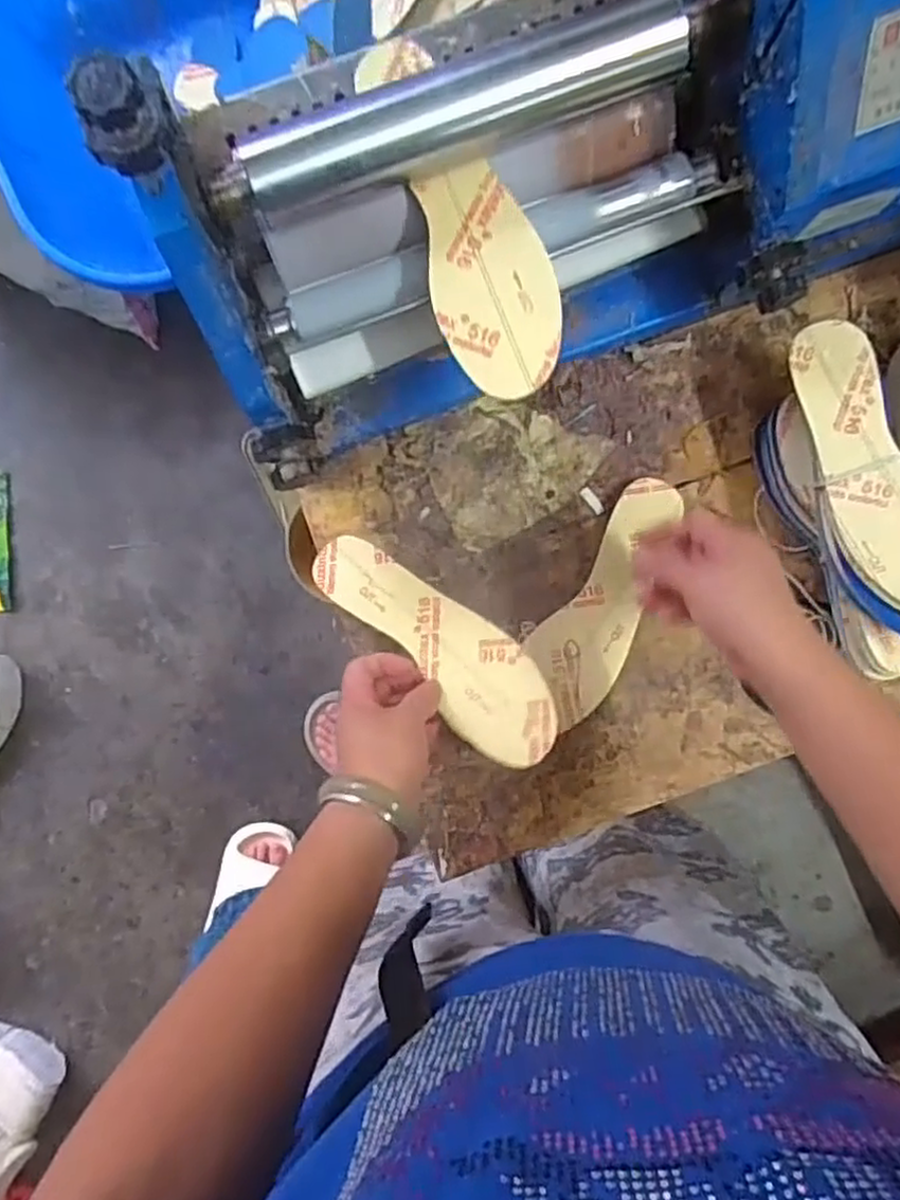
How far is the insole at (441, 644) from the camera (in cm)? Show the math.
Edge pixels: (337, 536), (548, 754)
Physical size: about 22.9 cm
Apparent size = sqrt((548 - 337)^2 + (754 - 536)^2) = 303 px
Focal length: about 750 px
Distance = focal length * physical size / apparent size = 750 * 22.9 / 303 = 56.7 cm
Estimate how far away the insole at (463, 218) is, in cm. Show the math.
Edge pixels: (402, 36), (527, 397)
Physical size: about 23.2 cm
Apparent size = sqrt((527 - 402)^2 + (397 - 36)^2) = 382 px
Distance = focal length * physical size / apparent size = 750 * 23.2 / 382 = 45.5 cm
